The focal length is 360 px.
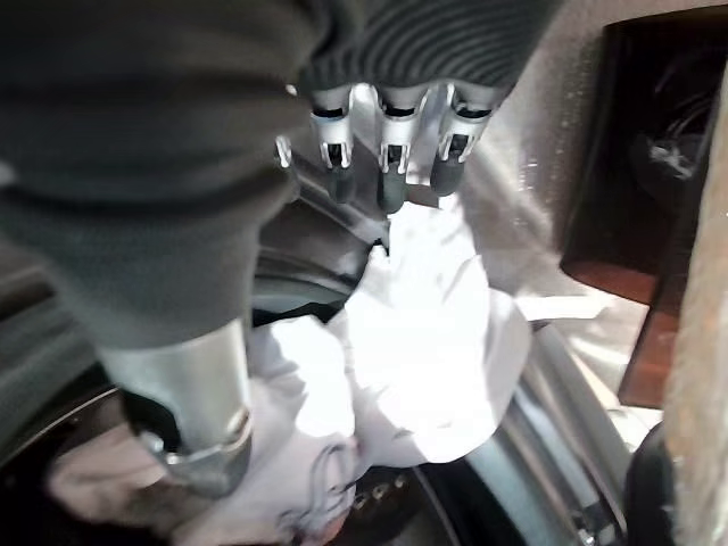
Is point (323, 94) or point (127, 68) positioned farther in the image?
point (323, 94)

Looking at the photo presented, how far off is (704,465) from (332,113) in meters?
0.204

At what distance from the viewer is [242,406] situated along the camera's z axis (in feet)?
0.301

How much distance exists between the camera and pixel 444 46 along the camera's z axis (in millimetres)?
70

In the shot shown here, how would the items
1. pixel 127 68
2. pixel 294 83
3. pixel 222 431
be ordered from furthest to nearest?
pixel 222 431, pixel 294 83, pixel 127 68

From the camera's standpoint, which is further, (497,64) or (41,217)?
(497,64)

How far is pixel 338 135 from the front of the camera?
14.6 cm

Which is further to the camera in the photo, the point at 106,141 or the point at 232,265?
the point at 232,265

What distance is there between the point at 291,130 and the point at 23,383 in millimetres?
179

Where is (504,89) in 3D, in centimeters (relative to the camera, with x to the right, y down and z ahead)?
(4.1, -5.3, 9.4)

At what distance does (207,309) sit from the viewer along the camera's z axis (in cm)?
7.0

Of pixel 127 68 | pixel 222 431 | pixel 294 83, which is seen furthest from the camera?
pixel 222 431

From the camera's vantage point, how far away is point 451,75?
79 mm

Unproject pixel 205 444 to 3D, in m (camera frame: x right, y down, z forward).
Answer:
(-0.035, 0.038, 0.090)

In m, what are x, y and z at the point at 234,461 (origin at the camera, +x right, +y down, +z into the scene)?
(-0.031, 0.047, 0.099)

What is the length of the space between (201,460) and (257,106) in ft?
0.277

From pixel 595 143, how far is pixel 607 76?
8.1cm

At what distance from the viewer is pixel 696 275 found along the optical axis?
159 millimetres

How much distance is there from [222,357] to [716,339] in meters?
0.189

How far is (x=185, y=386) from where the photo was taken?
0.078 metres

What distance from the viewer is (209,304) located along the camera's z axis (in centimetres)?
6.9

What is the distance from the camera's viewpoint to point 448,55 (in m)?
0.073

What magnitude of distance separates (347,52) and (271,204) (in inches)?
1.26
